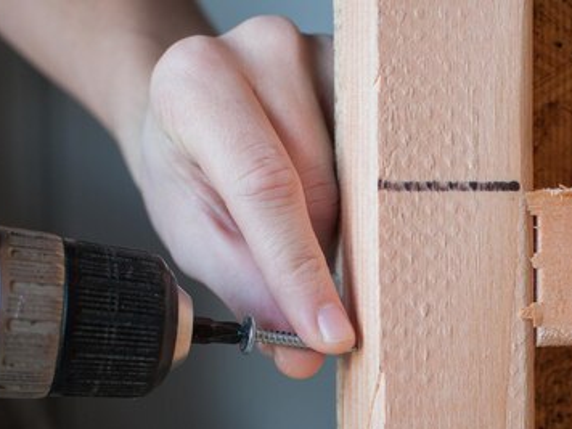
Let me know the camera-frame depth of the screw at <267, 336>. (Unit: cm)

38.5 cm.

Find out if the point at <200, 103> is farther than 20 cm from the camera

Yes.

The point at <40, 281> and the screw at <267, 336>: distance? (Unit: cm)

6.9 cm.

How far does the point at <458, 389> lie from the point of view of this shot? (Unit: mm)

341 mm.

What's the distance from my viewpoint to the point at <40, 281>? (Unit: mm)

337 mm.

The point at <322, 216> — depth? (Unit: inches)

15.8 in.

